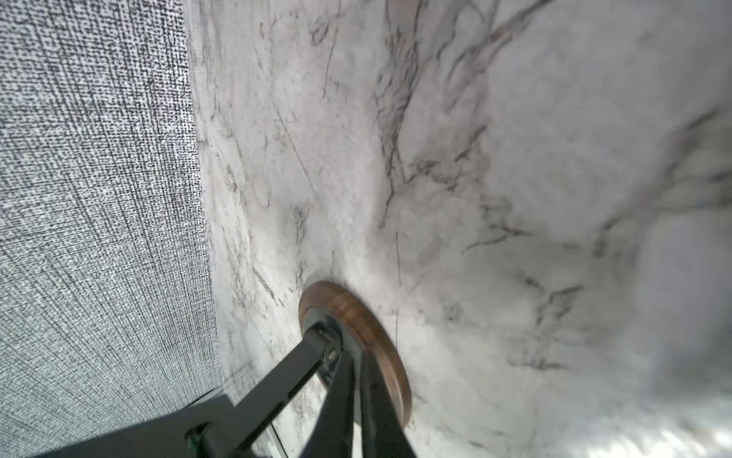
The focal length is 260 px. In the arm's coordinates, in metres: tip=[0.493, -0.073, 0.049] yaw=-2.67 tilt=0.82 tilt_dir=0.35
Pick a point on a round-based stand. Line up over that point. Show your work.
Round-based stand: pixel (331, 307)
Spot straight below the gripper: (406, 318)
Gap right in the picture ≈ -0.041 m
Gap up in the picture ≈ -0.013 m (measured in the arm's xy plane; from this camera angle, the point appears above the landing spot)
Picture right, in the arm's axes = (cos(yaw), sin(yaw)) = (cos(-2.67), sin(-2.67)) = (-0.891, -0.454)
Picture up, in the arm's axes = (-sin(yaw), cos(yaw)) = (0.454, -0.891)
Move = gap right × picture right + gap up × picture up = -0.041 × (-0.891, -0.454) + (-0.013) × (0.454, -0.891) = (0.031, 0.030) m
Target = tip + move = (0.493, -0.073) + (0.031, 0.030) = (0.524, -0.043) m
Length of the move = √(0.031² + 0.030²) = 0.043 m
Lined up already (within 0.02 m)? 0.043 ≥ 0.02, so no
